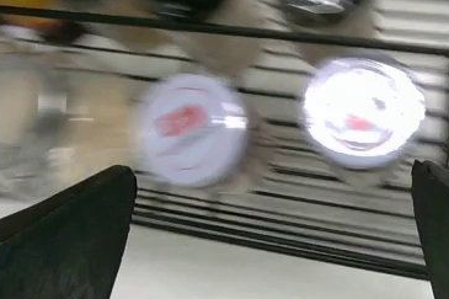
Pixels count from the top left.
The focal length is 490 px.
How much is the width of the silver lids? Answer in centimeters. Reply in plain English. 6.1 centimetres, roughly.
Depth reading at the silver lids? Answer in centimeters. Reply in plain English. Its depth is about 24.0 centimetres.
